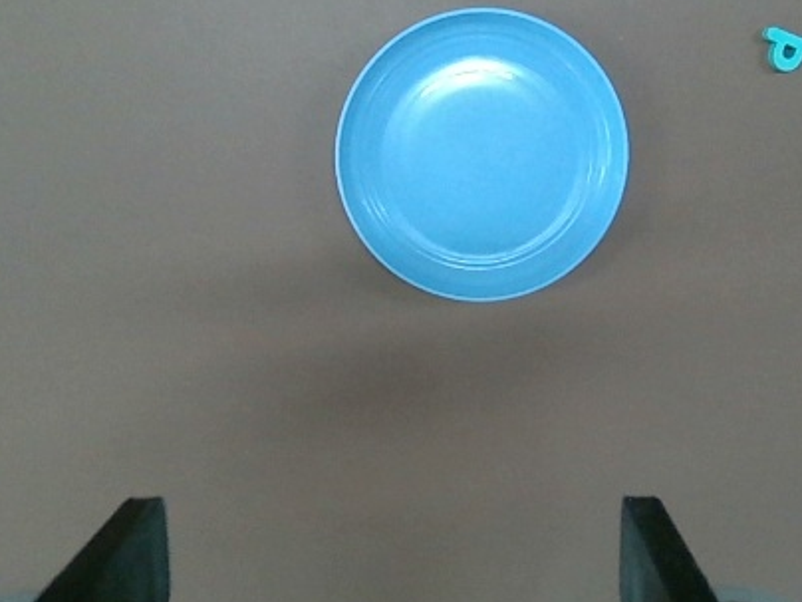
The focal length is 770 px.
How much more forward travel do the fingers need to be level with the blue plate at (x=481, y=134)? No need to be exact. 15 in
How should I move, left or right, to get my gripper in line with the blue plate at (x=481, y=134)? right
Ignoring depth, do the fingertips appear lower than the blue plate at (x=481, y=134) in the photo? yes
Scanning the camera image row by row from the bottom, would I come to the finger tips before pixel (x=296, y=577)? no
